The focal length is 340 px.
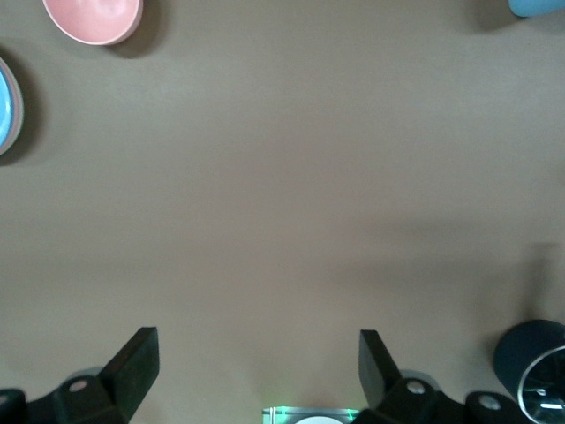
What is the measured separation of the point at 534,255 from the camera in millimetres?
589

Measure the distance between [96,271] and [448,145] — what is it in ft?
2.118

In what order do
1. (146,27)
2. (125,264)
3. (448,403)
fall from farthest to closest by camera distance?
(125,264) → (146,27) → (448,403)

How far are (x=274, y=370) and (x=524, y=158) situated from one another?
576 mm

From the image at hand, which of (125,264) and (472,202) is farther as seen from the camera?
(125,264)

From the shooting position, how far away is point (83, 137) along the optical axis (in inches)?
22.04

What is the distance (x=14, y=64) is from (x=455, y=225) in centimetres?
76.4

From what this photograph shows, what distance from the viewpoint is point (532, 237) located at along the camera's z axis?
0.581 m

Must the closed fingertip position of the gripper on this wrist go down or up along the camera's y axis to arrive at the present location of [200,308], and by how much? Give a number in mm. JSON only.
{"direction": "down", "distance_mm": 115}

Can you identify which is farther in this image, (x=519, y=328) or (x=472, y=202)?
(x=519, y=328)

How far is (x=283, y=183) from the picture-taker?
0.567 meters

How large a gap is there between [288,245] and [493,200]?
0.354 metres

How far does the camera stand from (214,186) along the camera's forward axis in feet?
1.875

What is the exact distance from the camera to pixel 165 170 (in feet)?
1.864

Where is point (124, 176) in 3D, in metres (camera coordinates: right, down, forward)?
(-0.269, -0.062, 0.572)

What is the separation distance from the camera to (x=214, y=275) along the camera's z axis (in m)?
0.609

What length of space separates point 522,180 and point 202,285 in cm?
57.4

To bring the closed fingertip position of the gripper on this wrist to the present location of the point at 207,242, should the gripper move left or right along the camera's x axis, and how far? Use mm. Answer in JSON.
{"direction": "left", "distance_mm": 124}

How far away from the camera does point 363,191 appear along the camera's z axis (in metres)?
0.569

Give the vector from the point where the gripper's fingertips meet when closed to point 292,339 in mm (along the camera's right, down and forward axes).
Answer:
(25, 175, 471)

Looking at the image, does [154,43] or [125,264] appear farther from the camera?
[125,264]

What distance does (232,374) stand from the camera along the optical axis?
654mm

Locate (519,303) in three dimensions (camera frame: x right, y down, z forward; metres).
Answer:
(0.423, 0.162, 0.609)

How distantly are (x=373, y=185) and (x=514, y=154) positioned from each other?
232 mm

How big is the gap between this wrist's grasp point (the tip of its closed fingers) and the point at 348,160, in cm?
43.5

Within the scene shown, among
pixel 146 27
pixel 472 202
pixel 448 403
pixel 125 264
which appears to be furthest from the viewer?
pixel 125 264

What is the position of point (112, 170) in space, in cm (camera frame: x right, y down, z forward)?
(-28.9, -7.1, 57.1)
